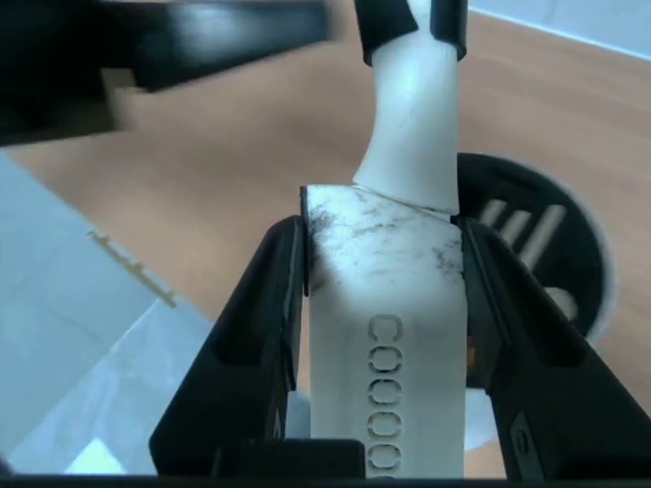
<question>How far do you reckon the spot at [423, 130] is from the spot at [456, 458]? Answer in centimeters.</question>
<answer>10.3</answer>
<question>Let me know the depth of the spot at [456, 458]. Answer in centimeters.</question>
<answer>13.4</answer>
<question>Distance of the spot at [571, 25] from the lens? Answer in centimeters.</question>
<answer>57.5</answer>
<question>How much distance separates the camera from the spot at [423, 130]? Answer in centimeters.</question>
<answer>13.7</answer>
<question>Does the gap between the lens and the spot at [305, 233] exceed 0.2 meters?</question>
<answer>no</answer>
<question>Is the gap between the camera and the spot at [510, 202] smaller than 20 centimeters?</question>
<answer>no</answer>
